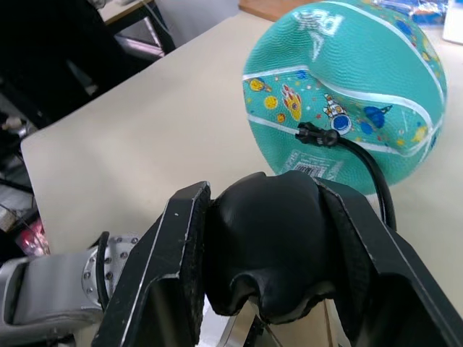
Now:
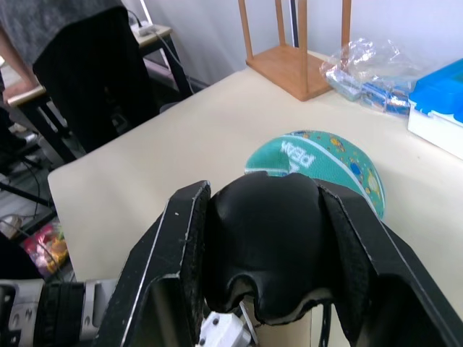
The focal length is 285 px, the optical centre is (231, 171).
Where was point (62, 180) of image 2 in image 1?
[36, 148]
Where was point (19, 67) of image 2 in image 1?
out of view
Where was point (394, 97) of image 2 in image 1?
[423, 4]
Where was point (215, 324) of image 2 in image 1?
hidden
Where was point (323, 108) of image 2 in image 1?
hidden
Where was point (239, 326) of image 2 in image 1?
hidden
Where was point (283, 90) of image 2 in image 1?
hidden
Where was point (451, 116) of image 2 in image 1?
out of view
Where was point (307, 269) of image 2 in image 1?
on the gripper
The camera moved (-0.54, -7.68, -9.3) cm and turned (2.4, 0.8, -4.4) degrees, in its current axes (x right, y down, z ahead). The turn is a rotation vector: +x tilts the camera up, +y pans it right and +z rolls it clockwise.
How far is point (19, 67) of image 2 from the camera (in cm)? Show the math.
Match in image 1: out of view, so can't triangulate
Estimated depth: about 113.7 cm
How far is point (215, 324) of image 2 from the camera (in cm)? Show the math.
Match in image 1: hidden, so can't triangulate
Estimated depth: about 26.6 cm
